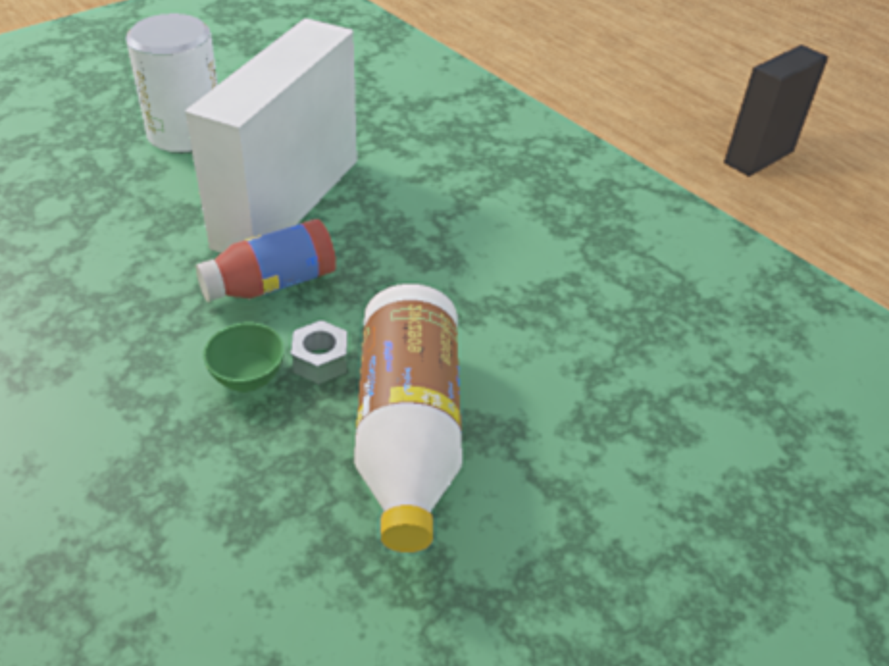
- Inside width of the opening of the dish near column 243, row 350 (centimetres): 5.4
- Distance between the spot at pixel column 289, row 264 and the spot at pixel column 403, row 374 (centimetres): 17.1
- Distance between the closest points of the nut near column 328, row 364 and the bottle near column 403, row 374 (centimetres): 1.5
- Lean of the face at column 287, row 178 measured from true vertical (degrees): 0
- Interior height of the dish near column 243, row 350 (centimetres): 2.1
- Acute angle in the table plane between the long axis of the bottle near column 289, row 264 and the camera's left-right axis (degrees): 29
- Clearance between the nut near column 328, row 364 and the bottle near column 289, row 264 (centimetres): 5.4
